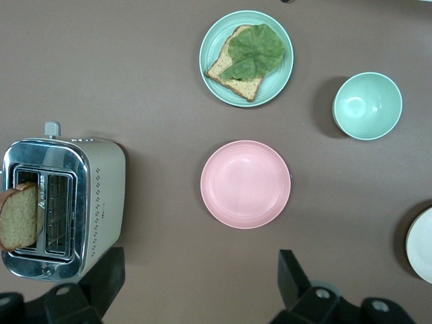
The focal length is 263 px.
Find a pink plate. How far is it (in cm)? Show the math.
Pixel: (246, 183)
Opposite edges: (200, 184), (291, 184)
Size in the image = 291 - 200 = 91 px
True size ≈ 20.3 cm
Distance from the camera = focal length · true size / size in the image = 263 · 20.3 / 91 = 58.7 cm
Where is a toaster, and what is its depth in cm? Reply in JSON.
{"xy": [62, 210], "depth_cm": 45.9}
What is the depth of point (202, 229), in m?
0.619
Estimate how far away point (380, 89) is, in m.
0.540
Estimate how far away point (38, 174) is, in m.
0.437
